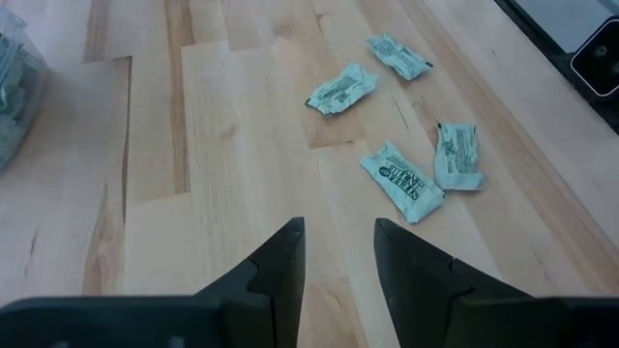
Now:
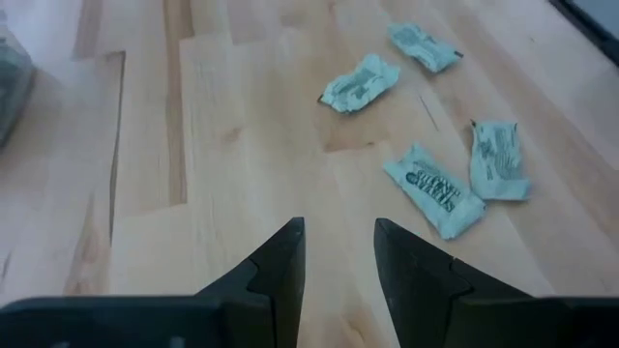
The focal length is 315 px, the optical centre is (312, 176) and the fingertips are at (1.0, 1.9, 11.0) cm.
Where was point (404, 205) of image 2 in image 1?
[377, 194]
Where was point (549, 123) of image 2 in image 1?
[503, 125]
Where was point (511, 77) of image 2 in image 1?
[473, 85]
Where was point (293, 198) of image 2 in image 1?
[283, 189]
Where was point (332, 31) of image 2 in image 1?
[319, 41]
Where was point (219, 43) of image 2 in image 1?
[217, 51]
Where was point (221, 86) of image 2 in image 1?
[219, 89]
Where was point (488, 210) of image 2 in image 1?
[447, 198]
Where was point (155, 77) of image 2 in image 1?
[159, 81]
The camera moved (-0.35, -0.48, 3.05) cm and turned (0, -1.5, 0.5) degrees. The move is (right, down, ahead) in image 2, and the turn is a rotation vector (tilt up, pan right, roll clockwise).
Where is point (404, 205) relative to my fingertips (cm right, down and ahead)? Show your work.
Match in image 1: (377, 194)
Lens distortion: small
Corrected for the turn = (377, 194) rotated by (0, 1.5, -0.5) degrees = (386, 193)
Disparity in x = 386 − 404 = -18 px
Pixels from centre = 386 − 312 = 74 px
Depth = (focal length × move right − pixels from centre × move ahead) ÷ disparity = (315 × (-0.35) − 74 × 3.05) ÷ (-18) = (-110.25 − 225.7) ÷ (-18) = -335.95 ÷ (-18) = 18.7 cm
Right of the camera = (x − centre x) × depth ÷ focal length = (404 − 312) × 18.7 ÷ 315 = 5.5 cm
Down from the camera = (y − centre y) × depth ÷ focal length = (205 − 176) × 18.7 ÷ 315 = 1.7 cm
From the fingertips = (right, down, depth) − fingertips = (5.5, 1.7, 18.7) − (1.0, 1.9, 11.0) = (4.5, -0.2, 7.7) cm
Between the fingers? no
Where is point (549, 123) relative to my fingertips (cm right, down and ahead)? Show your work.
Match in image 1: (503, 125)
Lens distortion: small
Corrected for the turn = (503, 125) rotated by (0, 1.5, -0.5) degrees = (514, 122)
Disparity in x = 514 − 549 = -35 px
Pixels from centre = 514 − 312 = 202 px
Depth = (focal length × move right − pixels from centre × move ahead) ÷ disparity = (315 × (-0.35) − 202 × 3.05) ÷ (-35) = (-110.25 − 616.1) ÷ (-35) = -726.35 ÷ (-35) = 20.8 cm
Right of the camera ≈ 16.0 cm
Down from the camera ≈ -3.6 cm
From the fingertips = (right, down, depth) − fingertips = (16.0, -3.6, 20.8) − (1.0, 1.9, 11.0) = (15.0, -5.5, 9.8) cm
Between the fingers? no
